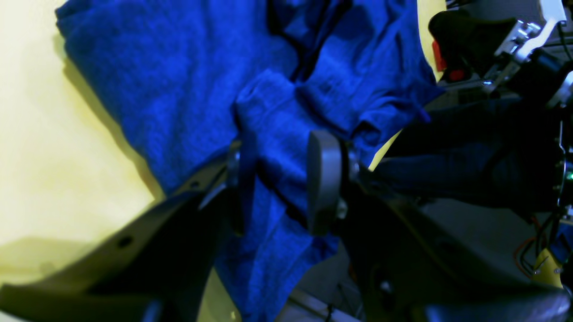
sensor-to-surface at (127,109) distance (centimeters):
11.0
deeper of the surface at (164,41) and the surface at (442,75):
surface at (442,75)
dark navy blue knit T-shirt position in the image:
(188,90)
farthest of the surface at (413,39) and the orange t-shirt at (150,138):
not in frame
